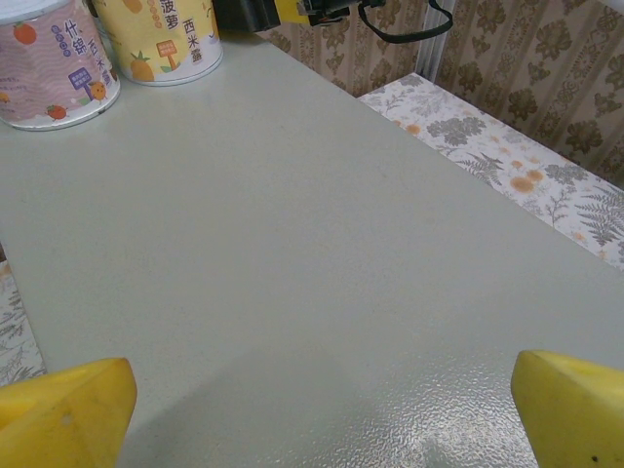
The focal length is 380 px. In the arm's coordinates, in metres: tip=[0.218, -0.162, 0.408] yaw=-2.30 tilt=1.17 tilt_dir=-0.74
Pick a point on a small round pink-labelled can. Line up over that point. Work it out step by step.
Small round pink-labelled can: pixel (59, 82)
Where the gripper would land: (321, 423)
Error right in the picture ≈ -0.145 m
Error up in the picture ≈ 0.170 m
Picture right, in the arm's axes = (cos(yaw), sin(yaw)) = (cos(-2.30), sin(-2.30)) = (-0.666, -0.746)
Picture up, in the arm's axes = (-sin(yaw), cos(yaw)) = (0.746, -0.666)
Move = error right × picture right + error up × picture up = -0.145 × (-0.666, -0.746) + 0.170 × (0.746, -0.666) = (0.223, -0.005) m
Target = tip + move = (0.218, -0.162) + (0.223, -0.005) = (0.441, -0.167) m
Distance to move = √(0.223² + (-0.005)²) = 0.223 m
Lined up before the move (within 0.02 m)? 0.223 ≥ 0.02, so no
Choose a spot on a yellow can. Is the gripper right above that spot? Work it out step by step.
Yellow can: pixel (166, 43)
Where the gripper would land: (321, 423)
Error right in the picture ≈ -0.094 m
Error up in the picture ≈ 0.212 m
Picture right, in the arm's axes = (cos(yaw), sin(yaw)) = (cos(-2.30), sin(-2.30)) = (-0.666, -0.746)
Picture up, in the arm's axes = (-sin(yaw), cos(yaw)) = (0.746, -0.666)
Move = error right × picture right + error up × picture up = -0.094 × (-0.666, -0.746) + 0.212 × (0.746, -0.666) = (0.221, -0.071) m
Target = tip + move = (0.218, -0.162) + (0.221, -0.071) = (0.439, -0.233) m
Distance to move = √(0.221² + (-0.071)²) = 0.232 m
Lined up (within 0.02 m)? 0.232 ≥ 0.02, so no
